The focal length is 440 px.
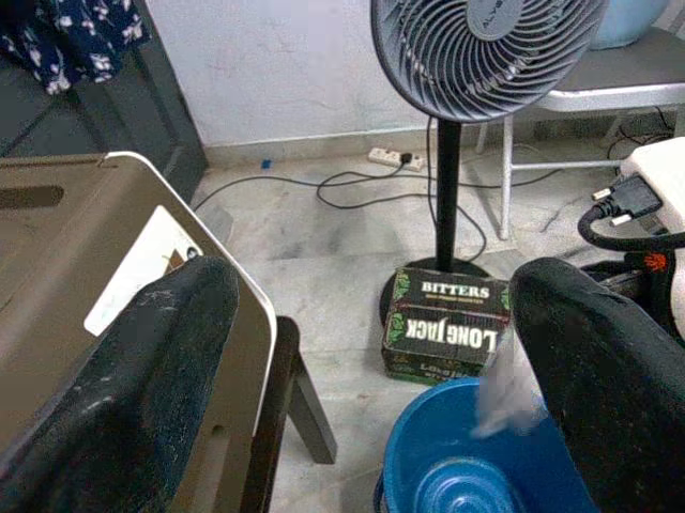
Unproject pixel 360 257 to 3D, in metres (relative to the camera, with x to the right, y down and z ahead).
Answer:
(0.040, 0.001, 1.126)

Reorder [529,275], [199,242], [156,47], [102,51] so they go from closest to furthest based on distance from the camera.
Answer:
1. [529,275]
2. [199,242]
3. [102,51]
4. [156,47]

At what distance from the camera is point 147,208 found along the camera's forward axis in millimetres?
275

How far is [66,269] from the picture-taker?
21.8 cm

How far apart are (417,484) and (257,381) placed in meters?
0.503

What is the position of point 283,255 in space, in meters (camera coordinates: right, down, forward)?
(-0.164, -0.002, 1.158)

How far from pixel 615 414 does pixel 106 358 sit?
75mm

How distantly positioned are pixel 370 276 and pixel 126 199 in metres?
0.846

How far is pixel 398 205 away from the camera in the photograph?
124.2cm

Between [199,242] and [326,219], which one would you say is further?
[326,219]

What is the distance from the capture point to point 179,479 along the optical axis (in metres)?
0.077

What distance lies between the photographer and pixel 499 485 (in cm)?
73.5

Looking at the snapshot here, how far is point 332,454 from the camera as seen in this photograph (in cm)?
78.0

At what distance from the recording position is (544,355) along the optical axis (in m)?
0.088

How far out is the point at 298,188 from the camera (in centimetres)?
134.4

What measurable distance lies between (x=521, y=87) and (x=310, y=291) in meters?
0.691

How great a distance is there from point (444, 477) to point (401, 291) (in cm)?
33.7

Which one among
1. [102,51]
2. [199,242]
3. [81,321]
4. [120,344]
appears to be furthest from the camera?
[102,51]

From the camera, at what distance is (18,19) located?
2.302ft

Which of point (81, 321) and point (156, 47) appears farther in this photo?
point (156, 47)

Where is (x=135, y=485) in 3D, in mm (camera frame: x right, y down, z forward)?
(-30, 33, 62)

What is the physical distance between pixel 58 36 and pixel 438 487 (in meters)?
1.001
